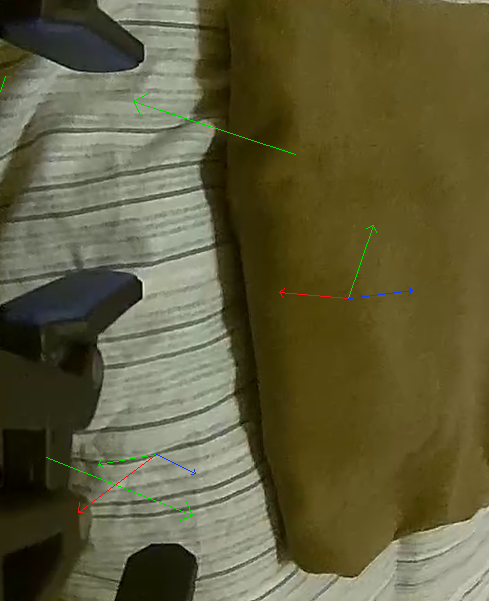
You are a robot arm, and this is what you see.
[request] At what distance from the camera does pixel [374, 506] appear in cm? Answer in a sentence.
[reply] Along the camera's viewing axis, pixel [374, 506] is 27.7 cm out.
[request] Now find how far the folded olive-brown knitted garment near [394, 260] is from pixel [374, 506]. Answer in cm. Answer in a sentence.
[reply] The estimated distance from the folded olive-brown knitted garment near [394, 260] to pixel [374, 506] is 10.4 cm.
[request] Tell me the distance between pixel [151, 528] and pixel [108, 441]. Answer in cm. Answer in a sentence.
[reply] The actual distance between pixel [151, 528] and pixel [108, 441] is close to 3.9 cm.
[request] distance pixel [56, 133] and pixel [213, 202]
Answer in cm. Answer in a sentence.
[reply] The segment joining pixel [56, 133] and pixel [213, 202] has a length of 5.9 cm.
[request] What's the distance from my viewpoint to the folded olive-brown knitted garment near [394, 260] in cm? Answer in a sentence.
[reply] The image puts the folded olive-brown knitted garment near [394, 260] at a depth of 25.7 cm.
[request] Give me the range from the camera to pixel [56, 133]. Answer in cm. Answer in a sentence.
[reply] From the lens, pixel [56, 133] is about 21.3 cm away.
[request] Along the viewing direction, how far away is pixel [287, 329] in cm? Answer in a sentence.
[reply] The camera sees pixel [287, 329] at a depth of 24.1 cm.
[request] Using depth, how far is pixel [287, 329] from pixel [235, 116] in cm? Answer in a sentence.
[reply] A string stretched from pixel [287, 329] to pixel [235, 116] would measure 7.6 cm.
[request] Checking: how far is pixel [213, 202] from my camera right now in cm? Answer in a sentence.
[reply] Along the camera's viewing axis, pixel [213, 202] is 23.9 cm out.
